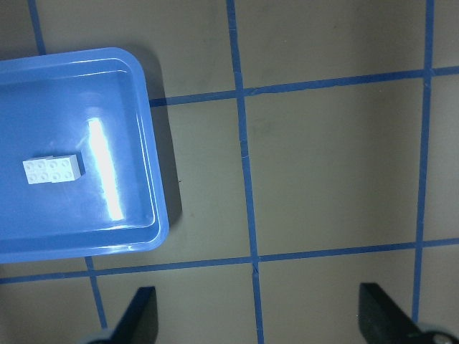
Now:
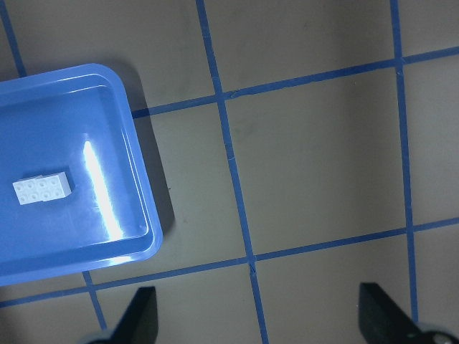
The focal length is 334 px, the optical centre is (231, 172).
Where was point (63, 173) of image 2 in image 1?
[74, 156]
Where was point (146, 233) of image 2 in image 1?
[152, 223]
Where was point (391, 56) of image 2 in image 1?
[420, 66]
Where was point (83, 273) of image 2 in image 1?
[85, 258]
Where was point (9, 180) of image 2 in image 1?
[19, 159]
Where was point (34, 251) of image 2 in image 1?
[38, 232]
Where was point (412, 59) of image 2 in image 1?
[441, 71]
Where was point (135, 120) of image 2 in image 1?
[152, 108]
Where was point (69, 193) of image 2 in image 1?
[79, 176]
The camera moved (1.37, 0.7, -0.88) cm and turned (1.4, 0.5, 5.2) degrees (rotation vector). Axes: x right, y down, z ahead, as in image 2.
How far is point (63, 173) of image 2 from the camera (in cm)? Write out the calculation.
Match in image 1: (74, 156)
Lens distortion: small
Without the rotation = (74, 156) rotated by (-1.4, -0.5, -5.2) degrees = (70, 179)
Parallax in x = 70 - 63 = 7 px, too small to triangulate
Estimated depth ≈ 45.5 cm
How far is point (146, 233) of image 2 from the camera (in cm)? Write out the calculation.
Match in image 1: (152, 223)
Lens distortion: small
Without the rotation = (152, 223) rotated by (-1.4, -0.5, -5.2) degrees = (154, 239)
Parallax in x = 154 - 146 = 8 px, too small to triangulate
Estimated depth ≈ 48.0 cm
